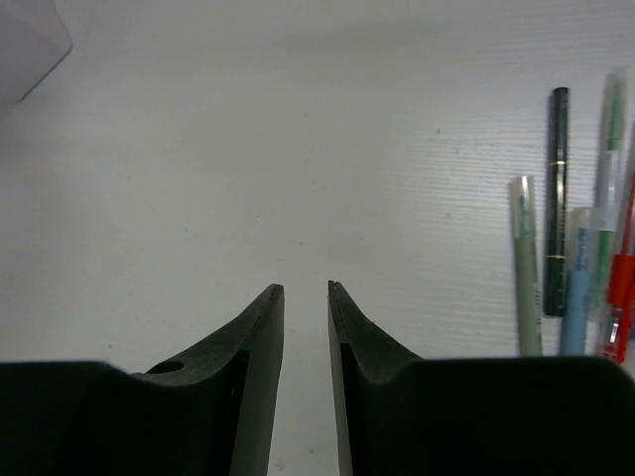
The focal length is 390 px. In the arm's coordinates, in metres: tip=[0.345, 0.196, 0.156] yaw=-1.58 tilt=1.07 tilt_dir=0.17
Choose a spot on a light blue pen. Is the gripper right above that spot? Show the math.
Light blue pen: pixel (578, 267)
Where the gripper would land: (371, 297)
Offset right in the image: about 0.125 m
Offset up in the image: about 0.015 m
Image right, in the arm's axes = (cos(yaw), sin(yaw)) = (cos(-1.58), sin(-1.58)) = (-0.009, -1.000)
Image up, in the arm's axes = (-sin(yaw), cos(yaw)) = (1.000, -0.009)
Move = offset right * image right + offset up * image up = 0.125 * (-0.009, -1.000) + 0.015 * (1.000, -0.009) = (0.014, -0.125) m
Goal = tip + move = (0.345, 0.196) + (0.014, -0.125) = (0.359, 0.071) m
Length of the move = sqrt(0.014^2 + (-0.125)^2) = 0.126 m
Lined up (within 0.02 m)? 0.126 >= 0.02, so no
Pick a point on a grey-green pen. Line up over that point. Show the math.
Grey-green pen: pixel (521, 187)
Where the gripper would land: (371, 297)
Offset right in the image: about 0.099 m
Offset up in the image: about 0.067 m
Image right, in the arm's axes = (cos(yaw), sin(yaw)) = (cos(-1.58), sin(-1.58)) = (-0.009, -1.000)
Image up, in the arm's axes = (-sin(yaw), cos(yaw)) = (1.000, -0.009)
Move = offset right * image right + offset up * image up = 0.099 * (-0.009, -1.000) + 0.067 * (1.000, -0.009) = (0.066, -0.100) m
Goal = tip + move = (0.345, 0.196) + (0.066, -0.100) = (0.411, 0.096) m
Length of the move = sqrt(0.066^2 + (-0.100)^2) = 0.120 m
Lined up before moving (within 0.02 m)? 0.120 >= 0.02, so no
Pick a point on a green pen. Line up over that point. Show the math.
Green pen: pixel (609, 171)
Where the gripper would land: (371, 297)
Offset right in the image: about 0.146 m
Offset up in the image: about 0.071 m
Image right, in the arm's axes = (cos(yaw), sin(yaw)) = (cos(-1.58), sin(-1.58)) = (-0.009, -1.000)
Image up, in the arm's axes = (-sin(yaw), cos(yaw)) = (1.000, -0.009)
Move = offset right * image right + offset up * image up = 0.146 * (-0.009, -1.000) + 0.071 * (1.000, -0.009) = (0.070, -0.147) m
Goal = tip + move = (0.345, 0.196) + (0.070, -0.147) = (0.415, 0.049) m
Length of the move = sqrt(0.070^2 + (-0.147)^2) = 0.163 m
Lined up before moving (within 0.02 m)? 0.163 >= 0.02, so no
